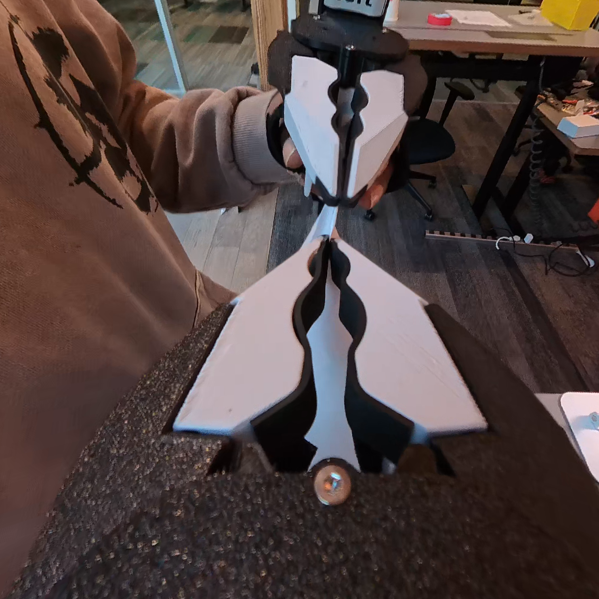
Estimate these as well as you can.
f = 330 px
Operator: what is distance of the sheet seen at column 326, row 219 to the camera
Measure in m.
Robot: About 0.14 m
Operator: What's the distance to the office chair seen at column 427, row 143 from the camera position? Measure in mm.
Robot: About 1750 mm
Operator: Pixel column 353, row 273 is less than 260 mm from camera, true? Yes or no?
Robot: Yes
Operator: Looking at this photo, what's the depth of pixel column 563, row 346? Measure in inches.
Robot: About 56 in
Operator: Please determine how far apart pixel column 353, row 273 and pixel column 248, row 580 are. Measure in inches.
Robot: About 3 in
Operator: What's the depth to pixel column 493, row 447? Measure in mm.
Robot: About 60 mm
